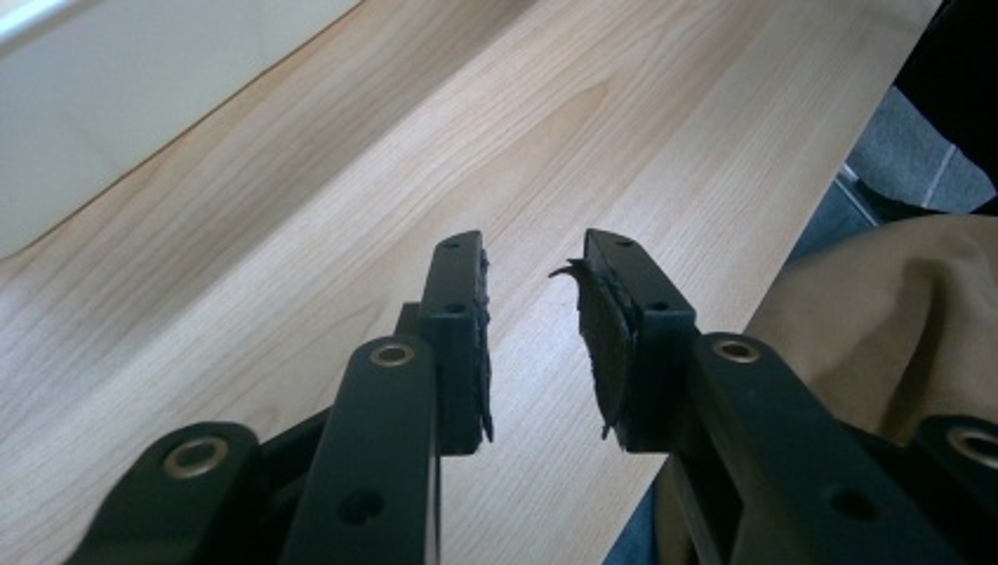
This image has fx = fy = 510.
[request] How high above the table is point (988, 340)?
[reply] It's 26 mm up.
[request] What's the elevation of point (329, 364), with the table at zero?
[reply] It's 0 mm up.
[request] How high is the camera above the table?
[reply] It's 183 mm up.
